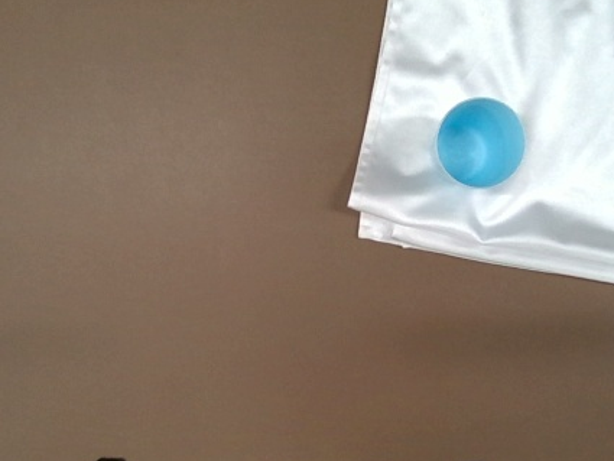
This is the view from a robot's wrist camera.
<question>distance from camera to pixel (421, 309)? Use inches. A rough figure will do.</question>
<answer>About 22 inches.</answer>
<question>How far apart, point to point, are the cloth at (613, 68) and pixel (587, 298)? Use inches. A rough figure will do.</question>
<answer>About 9 inches.</answer>
<question>Report the depth value at the cloth at (613, 68). Use inches. A rough figure will do.</question>
<answer>About 21 inches.</answer>
<question>Give the depth of the blue cup at (481, 143) relative to the camera. Use inches. A rough figure will do.</question>
<answer>About 19 inches.</answer>
<question>depth of pixel (13, 377)
Use inches. A rough figure will do.</question>
<answer>About 24 inches.</answer>
<question>I'd like the distance from the camera to pixel (314, 331). Use inches. A rough figure will do.</question>
<answer>About 23 inches.</answer>
<question>How far away does pixel (256, 388) sit from the point where this was shot? Use inches. A rough figure will do.</question>
<answer>About 23 inches.</answer>
